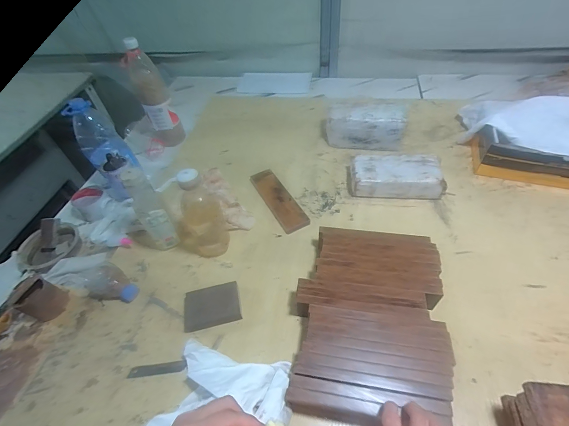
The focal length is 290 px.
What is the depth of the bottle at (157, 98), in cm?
84.1
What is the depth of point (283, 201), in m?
0.731
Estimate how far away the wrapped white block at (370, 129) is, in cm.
82.5
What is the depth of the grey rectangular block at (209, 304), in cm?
55.1
